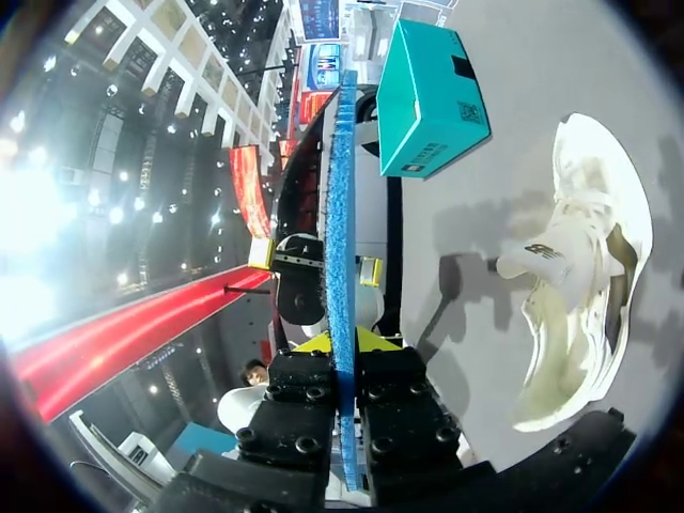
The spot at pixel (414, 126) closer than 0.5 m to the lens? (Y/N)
Y
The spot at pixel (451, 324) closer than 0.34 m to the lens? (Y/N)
N
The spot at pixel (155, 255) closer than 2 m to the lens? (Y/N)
N
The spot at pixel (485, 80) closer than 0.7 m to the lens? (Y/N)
Y
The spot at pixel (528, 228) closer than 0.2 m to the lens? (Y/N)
N
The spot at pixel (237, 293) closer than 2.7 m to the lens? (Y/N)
N
